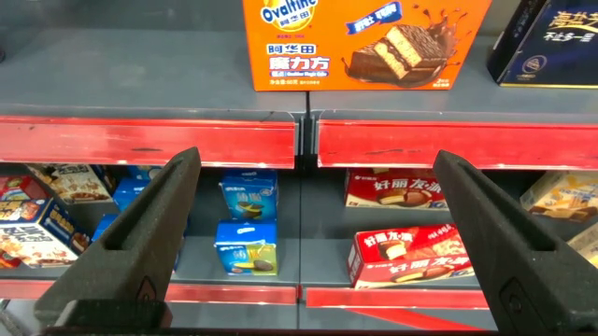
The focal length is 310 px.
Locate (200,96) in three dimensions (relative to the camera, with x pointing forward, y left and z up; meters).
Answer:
(0.265, 0.084, 0.061)

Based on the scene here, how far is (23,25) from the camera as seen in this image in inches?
13.75

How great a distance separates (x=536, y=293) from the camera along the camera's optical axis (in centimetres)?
7.0

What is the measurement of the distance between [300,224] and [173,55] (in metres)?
0.396

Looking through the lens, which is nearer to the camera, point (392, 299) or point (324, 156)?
point (324, 156)

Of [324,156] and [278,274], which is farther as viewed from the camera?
[278,274]

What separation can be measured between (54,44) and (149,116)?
0.175 metres

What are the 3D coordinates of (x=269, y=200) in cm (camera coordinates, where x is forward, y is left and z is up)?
(54.2, 5.0, -5.9)

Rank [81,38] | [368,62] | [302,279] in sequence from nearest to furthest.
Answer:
[368,62] → [81,38] → [302,279]

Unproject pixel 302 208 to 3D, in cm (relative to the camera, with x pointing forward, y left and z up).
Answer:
(62.8, -0.9, -8.5)

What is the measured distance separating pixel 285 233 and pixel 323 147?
0.373 m

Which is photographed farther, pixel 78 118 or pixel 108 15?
pixel 108 15

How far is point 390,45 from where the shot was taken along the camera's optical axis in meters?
0.235

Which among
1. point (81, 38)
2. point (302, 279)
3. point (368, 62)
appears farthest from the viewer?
point (302, 279)

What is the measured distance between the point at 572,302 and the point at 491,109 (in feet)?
0.734

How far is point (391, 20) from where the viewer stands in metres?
0.221

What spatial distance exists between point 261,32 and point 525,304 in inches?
8.76

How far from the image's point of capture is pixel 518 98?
0.258 m

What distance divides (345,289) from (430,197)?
0.246 m

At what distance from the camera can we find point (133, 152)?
0.861ft

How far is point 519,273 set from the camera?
0.076 metres

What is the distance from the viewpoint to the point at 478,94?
26.2cm

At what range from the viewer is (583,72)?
0.838 feet
